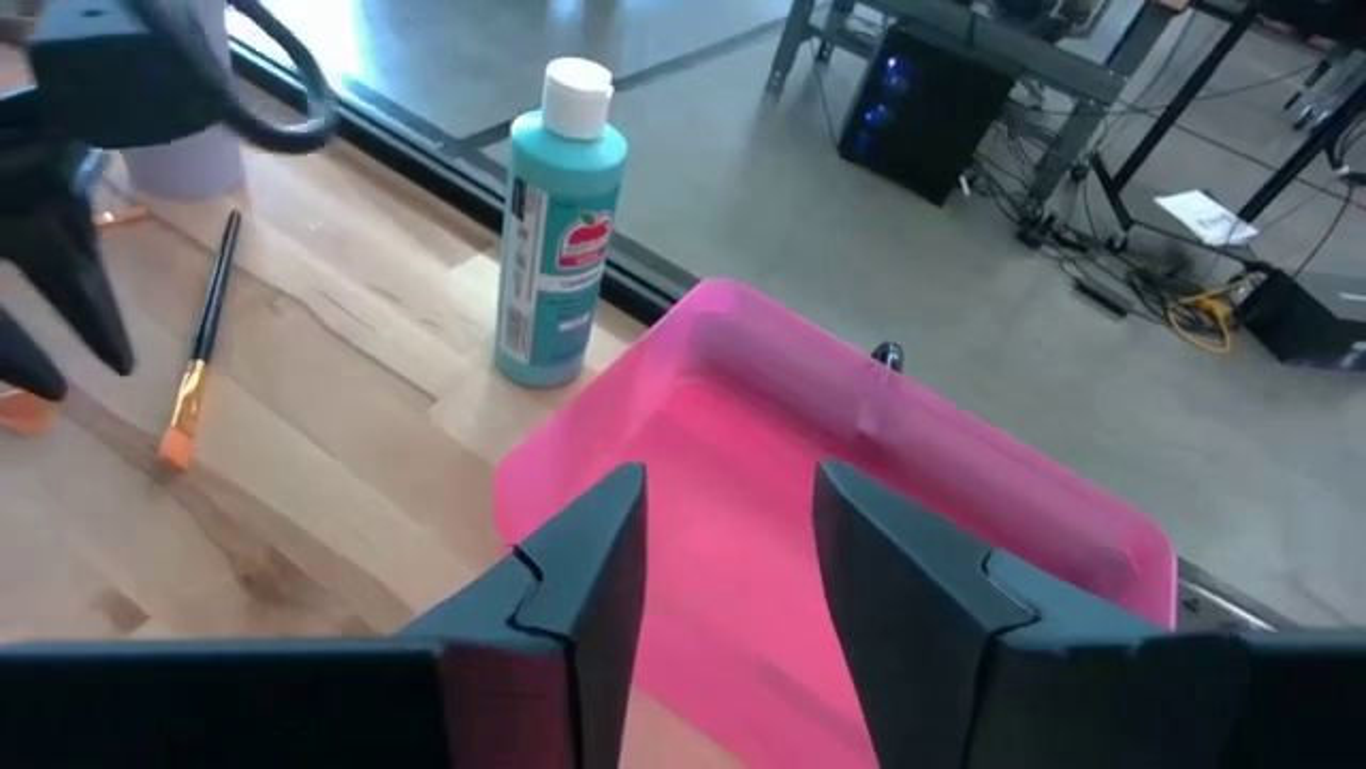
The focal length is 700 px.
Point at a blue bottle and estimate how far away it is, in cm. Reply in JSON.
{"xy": [566, 163], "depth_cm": 28.2}
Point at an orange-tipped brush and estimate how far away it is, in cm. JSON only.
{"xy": [178, 441], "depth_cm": 29.6}
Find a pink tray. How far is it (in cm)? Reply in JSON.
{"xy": [737, 398], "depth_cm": 39.8}
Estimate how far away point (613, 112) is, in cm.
248.3
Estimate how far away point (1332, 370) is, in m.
2.38
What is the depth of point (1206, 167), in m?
3.21
